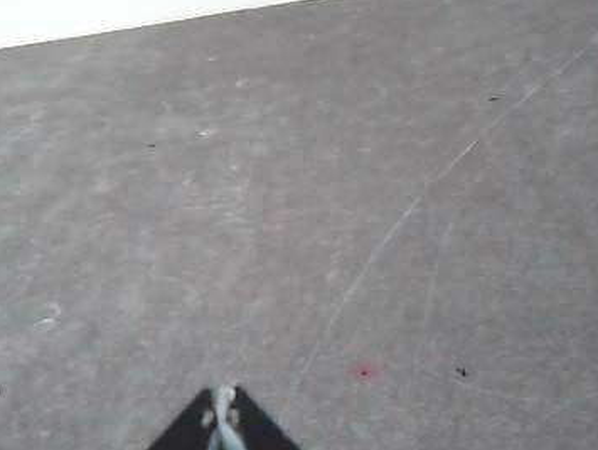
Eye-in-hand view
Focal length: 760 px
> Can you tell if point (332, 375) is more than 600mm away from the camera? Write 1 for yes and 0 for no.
0
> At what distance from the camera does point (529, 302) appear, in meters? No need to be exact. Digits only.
0.32
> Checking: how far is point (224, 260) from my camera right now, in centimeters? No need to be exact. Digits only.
38
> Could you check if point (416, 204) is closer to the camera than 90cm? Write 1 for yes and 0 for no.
1
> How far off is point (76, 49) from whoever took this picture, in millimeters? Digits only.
722
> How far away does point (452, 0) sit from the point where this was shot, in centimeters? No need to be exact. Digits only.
67
